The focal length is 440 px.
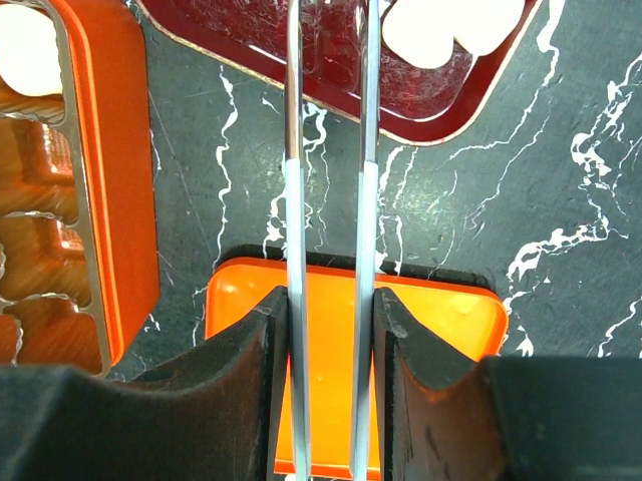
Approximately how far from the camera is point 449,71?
212mm

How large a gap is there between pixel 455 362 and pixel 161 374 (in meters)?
0.053

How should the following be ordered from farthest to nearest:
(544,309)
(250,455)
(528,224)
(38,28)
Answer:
1. (544,309)
2. (528,224)
3. (38,28)
4. (250,455)

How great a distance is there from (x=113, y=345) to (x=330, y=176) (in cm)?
14.1

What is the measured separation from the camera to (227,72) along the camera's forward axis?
0.726 feet

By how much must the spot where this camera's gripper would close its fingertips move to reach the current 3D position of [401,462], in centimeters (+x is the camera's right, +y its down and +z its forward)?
(1.0, 1.9, -7.7)

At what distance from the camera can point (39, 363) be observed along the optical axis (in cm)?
23.3

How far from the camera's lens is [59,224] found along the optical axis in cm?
24.1

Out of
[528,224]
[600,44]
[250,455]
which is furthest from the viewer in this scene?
[528,224]

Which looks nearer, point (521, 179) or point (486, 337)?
point (521, 179)

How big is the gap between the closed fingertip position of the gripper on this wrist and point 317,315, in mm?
133

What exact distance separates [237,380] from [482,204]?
205mm

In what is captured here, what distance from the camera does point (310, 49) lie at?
0.695 feet

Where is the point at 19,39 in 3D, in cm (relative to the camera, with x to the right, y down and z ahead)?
(-11.9, -8.0, 18.2)

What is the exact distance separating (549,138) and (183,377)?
22.6cm

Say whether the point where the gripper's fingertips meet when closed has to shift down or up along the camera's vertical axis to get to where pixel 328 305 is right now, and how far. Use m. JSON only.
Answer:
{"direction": "down", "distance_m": 0.022}

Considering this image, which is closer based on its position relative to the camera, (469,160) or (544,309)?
(469,160)

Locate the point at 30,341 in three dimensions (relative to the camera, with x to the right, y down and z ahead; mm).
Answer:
(-150, 52, 235)

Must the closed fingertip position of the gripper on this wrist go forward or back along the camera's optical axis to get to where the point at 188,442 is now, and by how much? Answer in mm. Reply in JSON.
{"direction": "back", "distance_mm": 94}

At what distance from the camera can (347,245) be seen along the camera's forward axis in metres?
0.261

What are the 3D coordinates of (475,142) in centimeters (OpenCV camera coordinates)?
(8.4, -5.3, 23.0)

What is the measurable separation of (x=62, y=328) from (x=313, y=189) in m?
0.162

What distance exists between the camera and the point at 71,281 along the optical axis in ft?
0.757

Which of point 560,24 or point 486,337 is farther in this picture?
point 486,337

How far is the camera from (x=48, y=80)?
7.46 inches

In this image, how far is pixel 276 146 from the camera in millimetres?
237

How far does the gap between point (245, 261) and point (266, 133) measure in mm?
74
